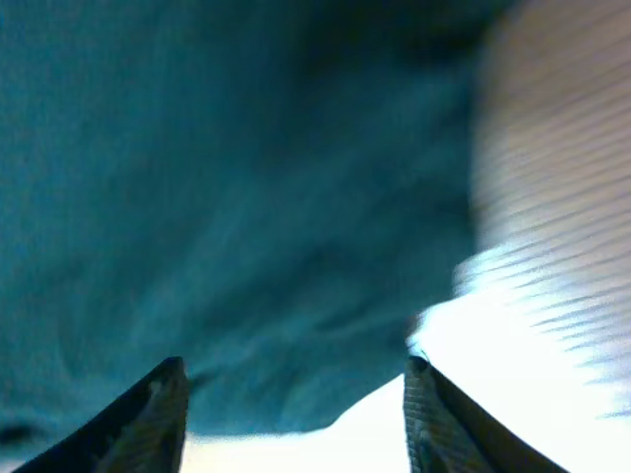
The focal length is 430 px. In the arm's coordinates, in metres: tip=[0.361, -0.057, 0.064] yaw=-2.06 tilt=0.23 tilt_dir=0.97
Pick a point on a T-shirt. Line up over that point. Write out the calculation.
T-shirt: pixel (174, 166)
Going straight down, the gripper lands at: (340, 250)
Gap right in the image ≈ -0.067 m
Gap up in the image ≈ 0.028 m
Image right, in the arm's axes = (cos(yaw), sin(yaw)) = (cos(-2.06), sin(-2.06)) = (-0.470, -0.883)
Image up, in the arm's axes = (-sin(yaw), cos(yaw)) = (0.883, -0.470)
Move = gap right × image right + gap up × image up = -0.067 × (-0.470, -0.883) + 0.028 × (0.883, -0.470) = (0.056, 0.046) m
Target = tip + move = (0.361, -0.057) + (0.056, 0.046) = (0.417, -0.011) m
Distance to move = √(0.056² + 0.046²) = 0.072 m
Lined up before moving (within 0.02 m)? 0.072 ≥ 0.02, so no
